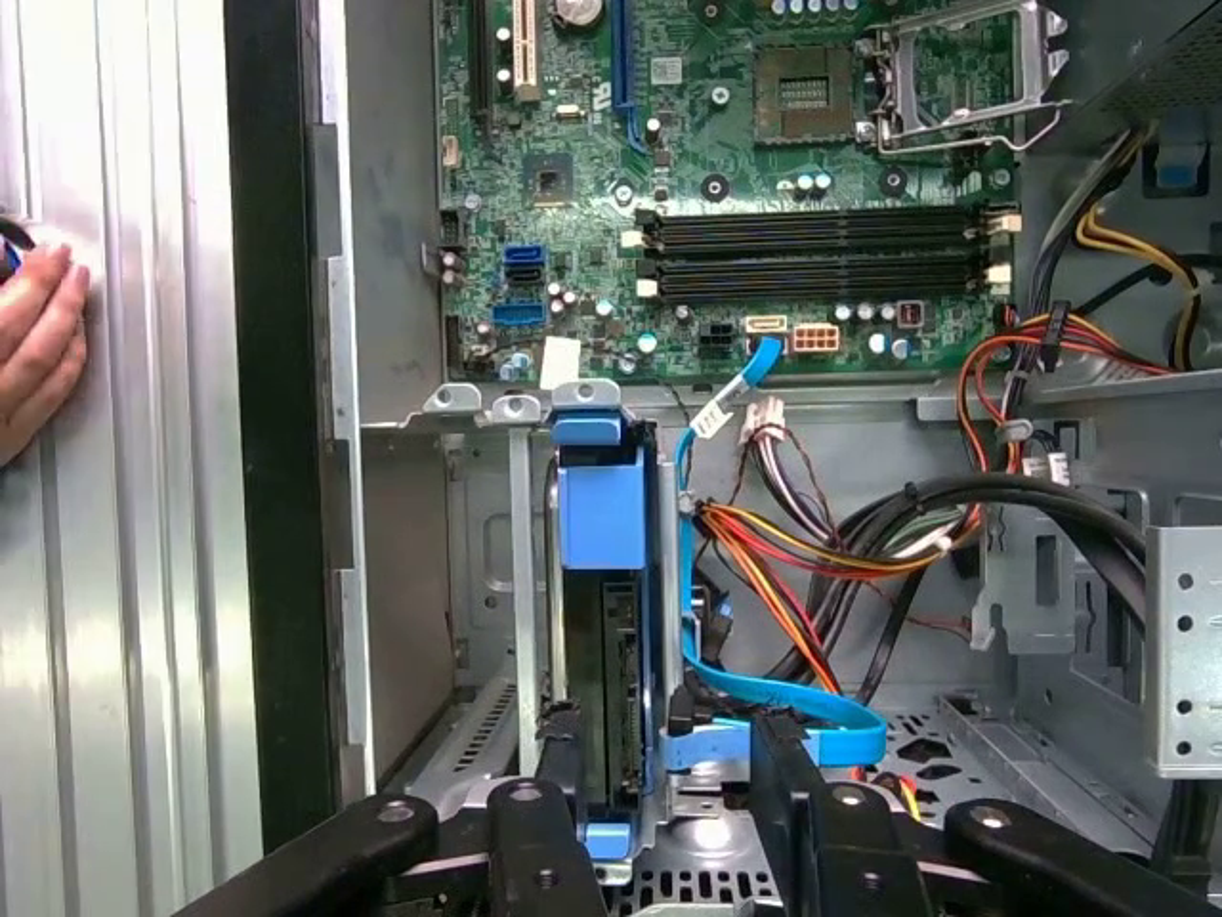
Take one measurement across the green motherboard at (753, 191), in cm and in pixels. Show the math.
Physical size: about 24.5 cm
Endpoints: (442, 191), (1016, 191)
Size in pixels = 1016 - 442 = 574 px
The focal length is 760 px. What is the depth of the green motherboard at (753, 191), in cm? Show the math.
Depth = focal length * physical size / size in pixels = 760 * 24.5 / 574 = 32.4 cm
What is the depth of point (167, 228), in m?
0.36
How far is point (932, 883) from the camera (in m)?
0.10
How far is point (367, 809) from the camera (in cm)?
10.4
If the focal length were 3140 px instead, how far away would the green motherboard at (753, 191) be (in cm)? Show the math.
Depth = focal length * physical size / size in pixels = 3140 * 24.5 / 574 = 134.0 cm
